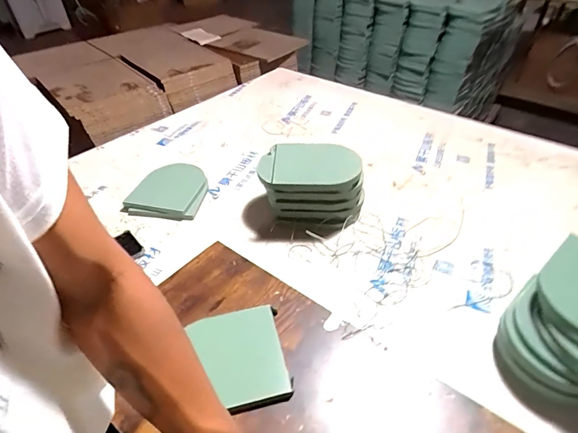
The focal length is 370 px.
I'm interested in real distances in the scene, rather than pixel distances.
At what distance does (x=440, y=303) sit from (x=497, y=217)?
27.9 cm

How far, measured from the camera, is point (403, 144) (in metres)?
0.970

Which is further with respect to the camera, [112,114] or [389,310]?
[112,114]

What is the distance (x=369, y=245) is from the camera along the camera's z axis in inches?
28.22

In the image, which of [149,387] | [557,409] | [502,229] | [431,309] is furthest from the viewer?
[502,229]

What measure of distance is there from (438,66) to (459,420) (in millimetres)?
1489

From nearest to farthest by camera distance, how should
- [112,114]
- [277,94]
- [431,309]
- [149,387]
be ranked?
[149,387]
[431,309]
[277,94]
[112,114]

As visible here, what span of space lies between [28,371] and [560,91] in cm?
270.8

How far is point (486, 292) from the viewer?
63.2 cm

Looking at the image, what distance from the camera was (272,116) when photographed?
113.4 cm

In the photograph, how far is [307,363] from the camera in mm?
542

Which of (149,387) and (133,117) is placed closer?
(149,387)

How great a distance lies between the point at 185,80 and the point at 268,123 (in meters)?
0.677

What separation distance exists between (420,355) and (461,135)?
0.654m

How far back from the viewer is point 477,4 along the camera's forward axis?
1.405 metres

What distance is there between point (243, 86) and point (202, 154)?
15.85 inches

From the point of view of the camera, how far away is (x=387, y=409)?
1.609ft

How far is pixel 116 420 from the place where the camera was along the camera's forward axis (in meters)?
0.485

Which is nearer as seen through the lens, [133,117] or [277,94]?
[277,94]

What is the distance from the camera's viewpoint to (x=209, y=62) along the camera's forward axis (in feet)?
5.109

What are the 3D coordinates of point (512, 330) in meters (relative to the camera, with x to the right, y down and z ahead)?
(0.315, 0.160, 0.517)

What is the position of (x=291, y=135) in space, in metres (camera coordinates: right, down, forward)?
(0.006, -0.229, 1.041)

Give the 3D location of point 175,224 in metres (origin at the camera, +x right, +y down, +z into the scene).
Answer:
(-0.240, 0.017, 0.780)
